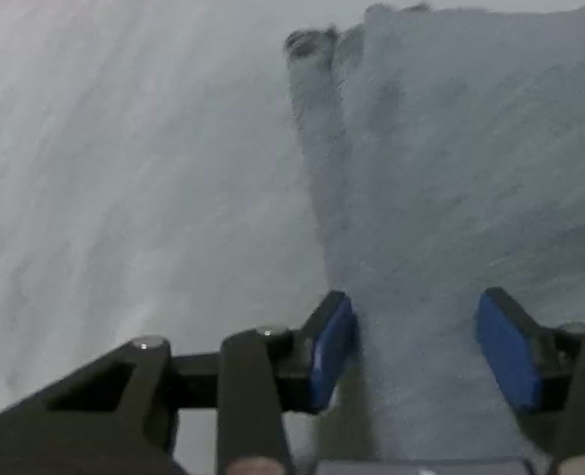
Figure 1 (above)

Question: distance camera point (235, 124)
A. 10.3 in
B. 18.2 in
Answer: A

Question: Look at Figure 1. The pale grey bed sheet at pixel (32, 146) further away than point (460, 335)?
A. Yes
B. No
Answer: A

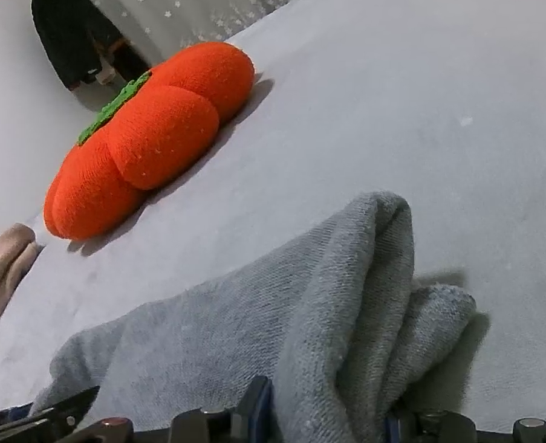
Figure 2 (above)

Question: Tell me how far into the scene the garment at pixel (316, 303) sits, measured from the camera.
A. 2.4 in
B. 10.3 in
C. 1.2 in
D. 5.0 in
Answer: D

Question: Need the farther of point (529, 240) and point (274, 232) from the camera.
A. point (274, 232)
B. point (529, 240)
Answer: A

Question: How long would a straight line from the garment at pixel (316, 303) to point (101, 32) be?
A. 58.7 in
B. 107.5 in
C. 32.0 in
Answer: B

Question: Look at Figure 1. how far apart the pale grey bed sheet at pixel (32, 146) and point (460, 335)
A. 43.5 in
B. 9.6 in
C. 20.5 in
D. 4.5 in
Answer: B

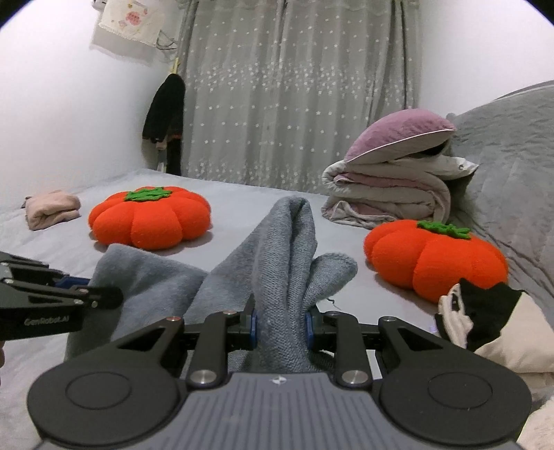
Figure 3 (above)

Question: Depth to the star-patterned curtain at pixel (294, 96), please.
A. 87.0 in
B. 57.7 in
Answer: A

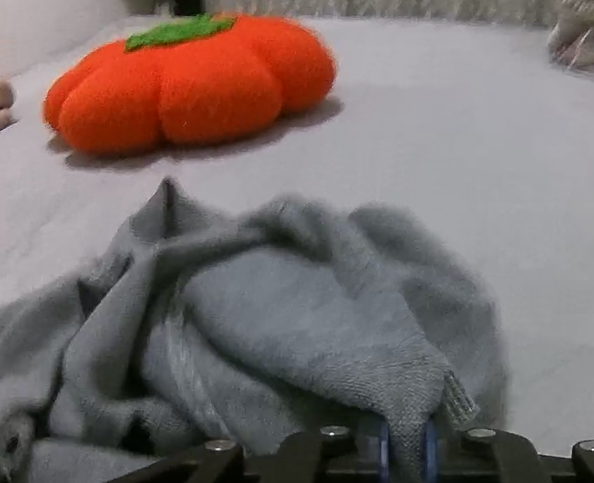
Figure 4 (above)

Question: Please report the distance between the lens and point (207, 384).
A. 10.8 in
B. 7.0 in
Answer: B

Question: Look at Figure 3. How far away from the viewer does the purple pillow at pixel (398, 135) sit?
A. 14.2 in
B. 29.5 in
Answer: B

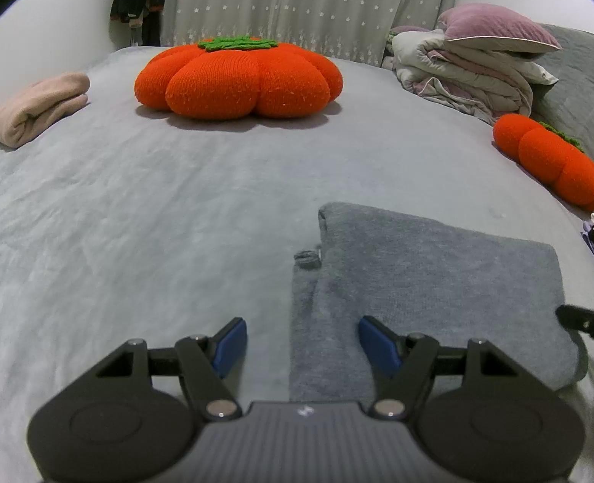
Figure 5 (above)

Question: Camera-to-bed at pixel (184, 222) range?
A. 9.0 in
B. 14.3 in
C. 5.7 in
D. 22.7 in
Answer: A

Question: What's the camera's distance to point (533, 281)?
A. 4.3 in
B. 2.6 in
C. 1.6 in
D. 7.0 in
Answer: D

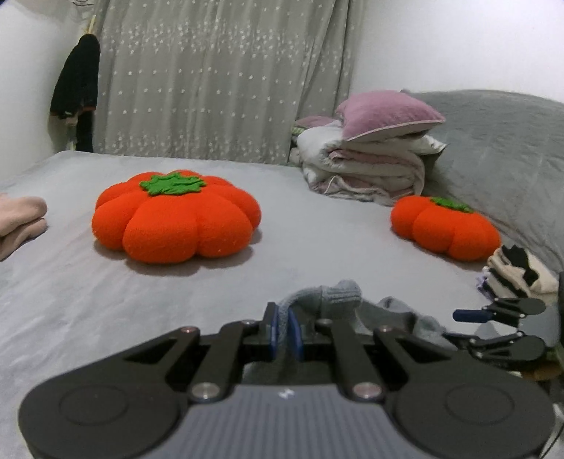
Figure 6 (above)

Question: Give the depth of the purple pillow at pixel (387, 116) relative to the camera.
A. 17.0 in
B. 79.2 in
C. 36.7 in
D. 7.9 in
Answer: C

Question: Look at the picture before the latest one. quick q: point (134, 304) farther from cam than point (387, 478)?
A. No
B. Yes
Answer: B

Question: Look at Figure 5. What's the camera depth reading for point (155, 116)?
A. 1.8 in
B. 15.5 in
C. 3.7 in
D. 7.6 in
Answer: B

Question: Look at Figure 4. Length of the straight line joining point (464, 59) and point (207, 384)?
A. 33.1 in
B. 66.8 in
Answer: A

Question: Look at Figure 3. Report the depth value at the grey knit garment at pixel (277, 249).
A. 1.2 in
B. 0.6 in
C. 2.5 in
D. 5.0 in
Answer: D

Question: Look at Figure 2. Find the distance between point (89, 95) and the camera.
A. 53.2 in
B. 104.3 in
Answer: B

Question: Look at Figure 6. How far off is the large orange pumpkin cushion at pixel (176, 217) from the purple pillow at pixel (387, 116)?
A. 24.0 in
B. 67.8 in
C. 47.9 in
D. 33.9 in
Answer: D

